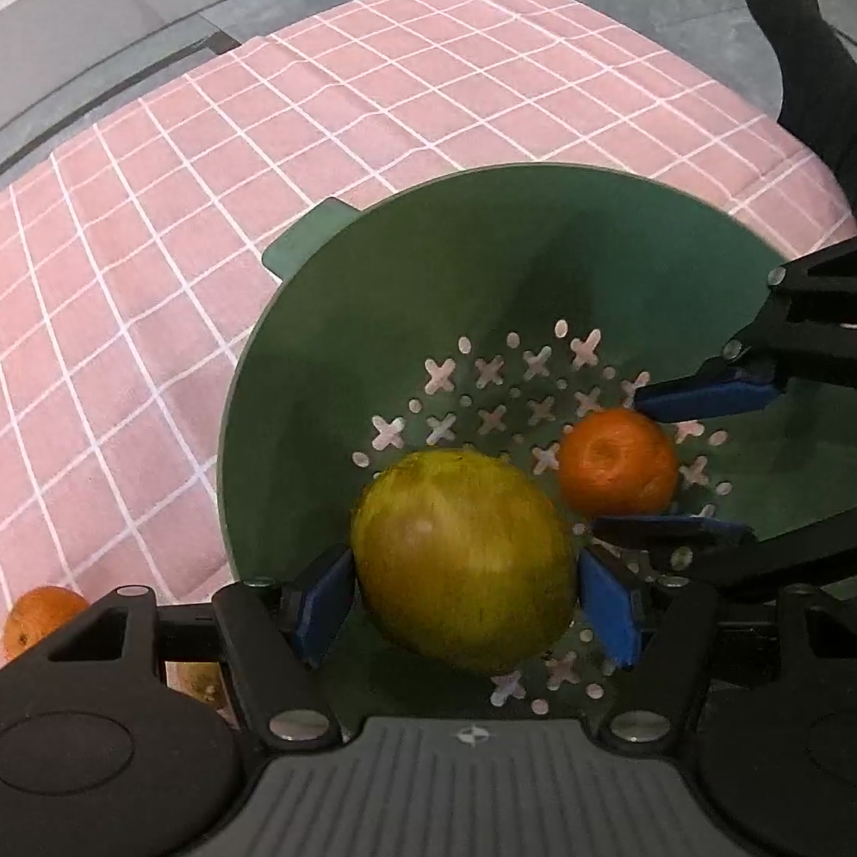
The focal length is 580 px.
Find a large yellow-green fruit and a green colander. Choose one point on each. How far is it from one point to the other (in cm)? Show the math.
Large yellow-green fruit: at (465, 560), depth ≈ 12.6 cm
Green colander: at (438, 266), depth ≈ 20.1 cm
Gap in the image plane ≈ 8.6 cm
Depth gap = 20.1 - 12.6 = 7.5 cm
Total distance = √(gap in the image plane² + depth gap²) = √(8.6² + 7.5²) = 11.4 cm
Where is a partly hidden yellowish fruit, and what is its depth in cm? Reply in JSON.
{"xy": [202, 681], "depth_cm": 16.3}
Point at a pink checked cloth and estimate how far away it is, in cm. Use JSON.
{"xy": [80, 289], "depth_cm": 25.3}
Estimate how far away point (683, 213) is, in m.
0.179
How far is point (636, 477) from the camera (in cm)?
17.8
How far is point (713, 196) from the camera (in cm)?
29.0
